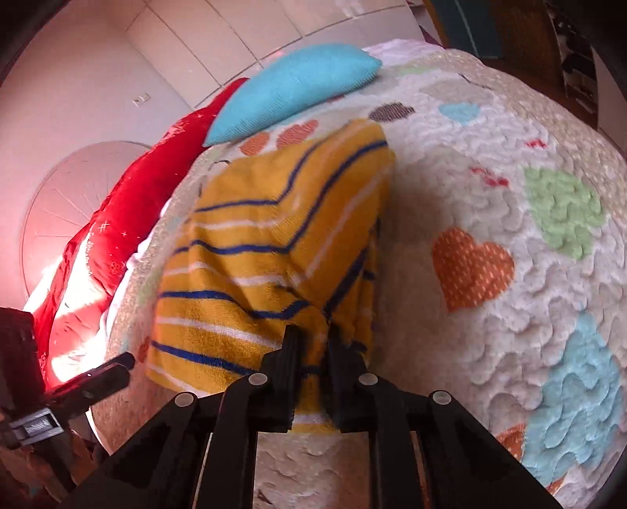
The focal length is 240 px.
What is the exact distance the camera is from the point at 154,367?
0.526ft

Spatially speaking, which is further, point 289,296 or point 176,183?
point 176,183

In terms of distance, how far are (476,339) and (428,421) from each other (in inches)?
2.71

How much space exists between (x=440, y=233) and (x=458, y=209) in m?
0.026

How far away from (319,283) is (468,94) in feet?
1.062

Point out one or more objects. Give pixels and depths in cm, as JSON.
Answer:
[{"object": "cloth", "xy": [274, 243], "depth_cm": 14.5}]

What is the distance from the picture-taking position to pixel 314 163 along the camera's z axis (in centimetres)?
15.9

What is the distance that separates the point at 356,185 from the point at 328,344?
102mm

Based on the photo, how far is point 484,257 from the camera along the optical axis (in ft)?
0.400

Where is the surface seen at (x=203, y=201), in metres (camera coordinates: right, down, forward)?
(-0.106, -0.068, 0.217)

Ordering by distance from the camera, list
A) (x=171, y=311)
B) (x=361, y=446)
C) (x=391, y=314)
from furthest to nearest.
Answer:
(x=171, y=311) > (x=391, y=314) > (x=361, y=446)

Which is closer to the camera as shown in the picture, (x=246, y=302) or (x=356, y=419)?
(x=356, y=419)

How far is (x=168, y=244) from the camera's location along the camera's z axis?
437 mm

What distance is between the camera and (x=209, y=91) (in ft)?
5.380

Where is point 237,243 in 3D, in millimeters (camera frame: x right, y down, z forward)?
(-49, -18, 159)

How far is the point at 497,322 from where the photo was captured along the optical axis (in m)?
0.101

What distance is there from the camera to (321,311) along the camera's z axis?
123 millimetres

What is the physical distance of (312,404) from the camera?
0.097m
